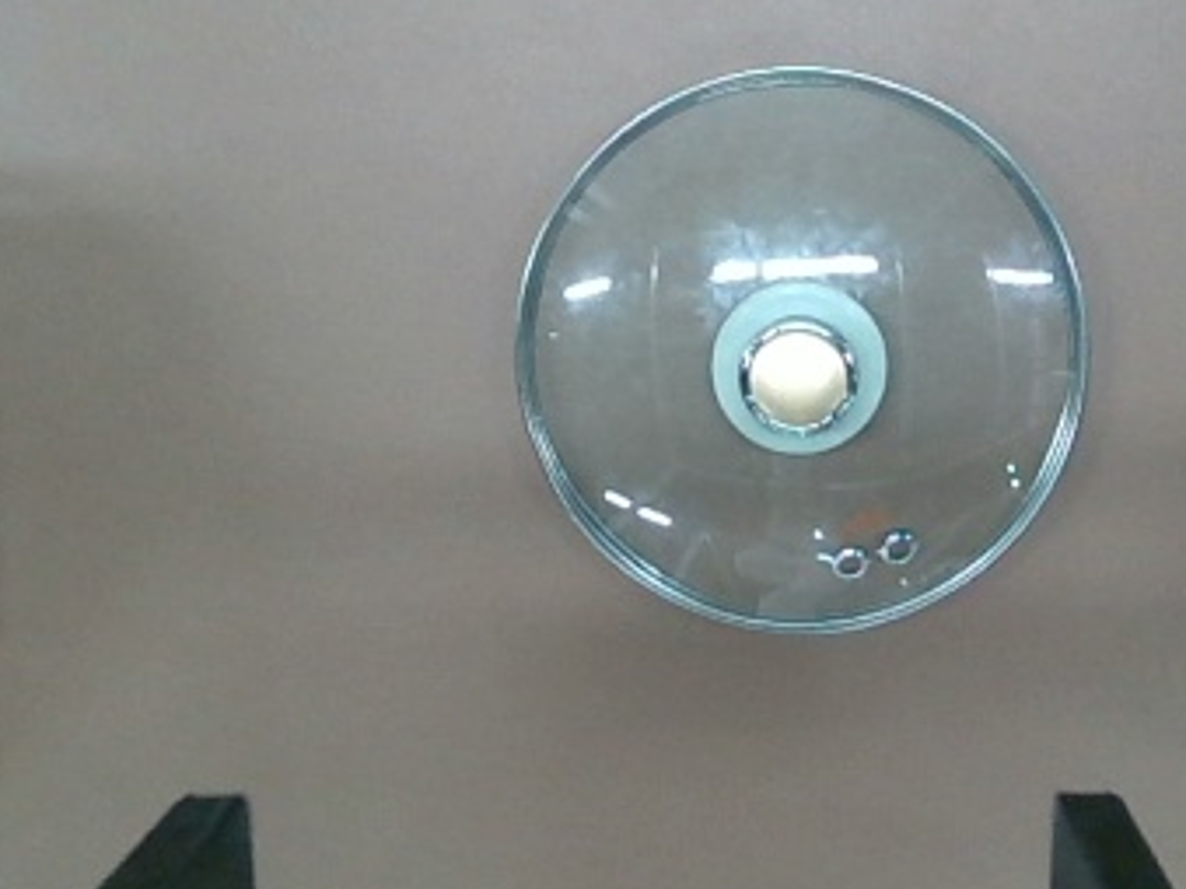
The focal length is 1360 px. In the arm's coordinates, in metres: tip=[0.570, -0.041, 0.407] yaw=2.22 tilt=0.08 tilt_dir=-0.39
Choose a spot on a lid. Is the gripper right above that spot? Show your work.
Lid: pixel (806, 341)
Spot straight below the gripper: (779, 353)
Gap right in the picture ≈ 0.010 m
Gap up in the picture ≈ 0.004 m
Picture right, in the arm's axes = (cos(yaw), sin(yaw)) = (cos(2.22), sin(2.22)) = (-0.605, 0.797)
Picture up, in the arm's axes = (-sin(yaw), cos(yaw)) = (-0.797, -0.605)
Move = gap right * picture right + gap up * picture up = 0.010 * (-0.605, 0.797) + 0.004 * (-0.797, -0.605) = (-0.009, 0.006) m
Goal = tip + move = (0.570, -0.041) + (-0.009, 0.006) = (0.561, -0.035) m
Length of the move = sqrt((-0.009)^2 + 0.006^2) = 0.011 m
Lined up (within 0.02 m)? 0.011 < 0.02, so yes
